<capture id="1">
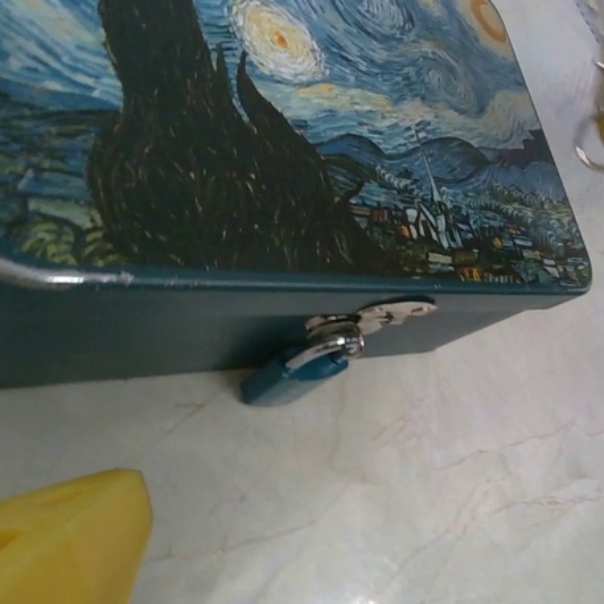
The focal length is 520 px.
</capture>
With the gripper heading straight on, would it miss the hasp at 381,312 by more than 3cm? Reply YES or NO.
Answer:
NO
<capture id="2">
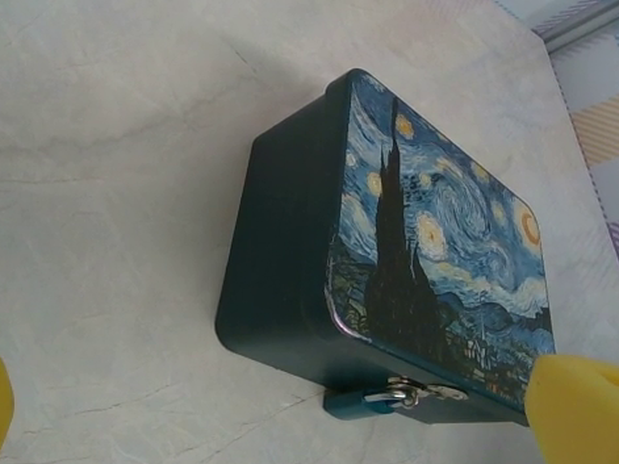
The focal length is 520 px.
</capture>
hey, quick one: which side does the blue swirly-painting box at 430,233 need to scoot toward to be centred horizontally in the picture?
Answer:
left
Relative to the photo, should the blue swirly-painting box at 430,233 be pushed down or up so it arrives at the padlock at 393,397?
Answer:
down
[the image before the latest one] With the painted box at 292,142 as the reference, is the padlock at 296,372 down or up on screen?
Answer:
down
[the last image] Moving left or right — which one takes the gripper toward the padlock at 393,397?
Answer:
right
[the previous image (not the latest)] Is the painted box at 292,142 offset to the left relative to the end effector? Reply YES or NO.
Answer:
YES
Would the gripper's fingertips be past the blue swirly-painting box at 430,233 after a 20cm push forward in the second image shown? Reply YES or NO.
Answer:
YES
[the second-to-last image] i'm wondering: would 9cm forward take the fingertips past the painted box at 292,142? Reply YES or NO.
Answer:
YES
